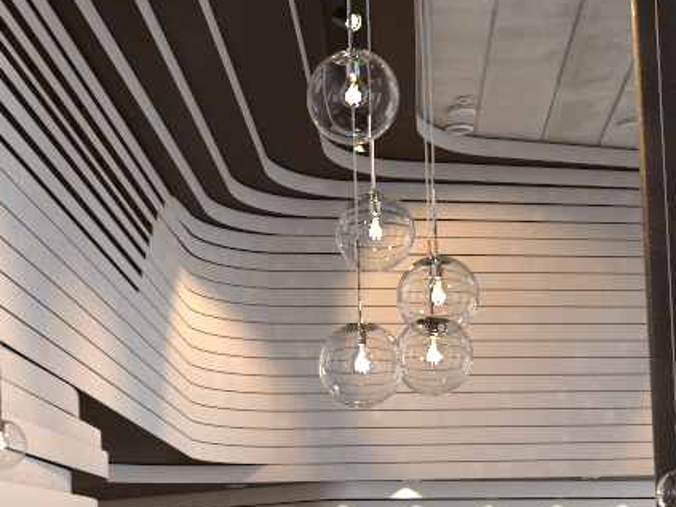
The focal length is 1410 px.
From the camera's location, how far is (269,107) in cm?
1257

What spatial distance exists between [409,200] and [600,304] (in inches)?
90.7

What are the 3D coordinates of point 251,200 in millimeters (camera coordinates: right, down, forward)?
(-853, -505, 14184)

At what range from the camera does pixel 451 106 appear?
45.3ft

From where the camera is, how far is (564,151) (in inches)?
590

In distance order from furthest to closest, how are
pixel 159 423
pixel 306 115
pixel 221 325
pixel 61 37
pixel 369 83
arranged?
pixel 221 325 > pixel 306 115 > pixel 159 423 > pixel 61 37 > pixel 369 83

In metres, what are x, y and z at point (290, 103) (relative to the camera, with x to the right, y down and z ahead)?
(-0.41, -1.26, 12.47)

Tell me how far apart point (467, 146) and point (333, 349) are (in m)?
12.0

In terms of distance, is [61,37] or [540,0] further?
[540,0]

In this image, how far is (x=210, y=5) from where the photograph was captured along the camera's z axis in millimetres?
10474

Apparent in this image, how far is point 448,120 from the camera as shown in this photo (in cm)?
1421

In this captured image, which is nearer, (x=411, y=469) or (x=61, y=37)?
(x=61, y=37)

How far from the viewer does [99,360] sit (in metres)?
9.40

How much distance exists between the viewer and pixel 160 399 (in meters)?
11.6

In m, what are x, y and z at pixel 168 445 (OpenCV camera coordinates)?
(-1.47, 1.65, 12.09)

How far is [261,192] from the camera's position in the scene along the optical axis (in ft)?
47.0

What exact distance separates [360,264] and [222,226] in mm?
11234

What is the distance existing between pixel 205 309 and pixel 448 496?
10.7 ft

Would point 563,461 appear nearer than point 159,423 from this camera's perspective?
No

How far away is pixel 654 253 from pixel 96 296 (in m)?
4.12

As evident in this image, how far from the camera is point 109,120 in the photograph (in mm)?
10561

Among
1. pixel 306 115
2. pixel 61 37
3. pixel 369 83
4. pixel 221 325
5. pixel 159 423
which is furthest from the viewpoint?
pixel 221 325

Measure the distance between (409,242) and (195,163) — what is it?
32.6 ft
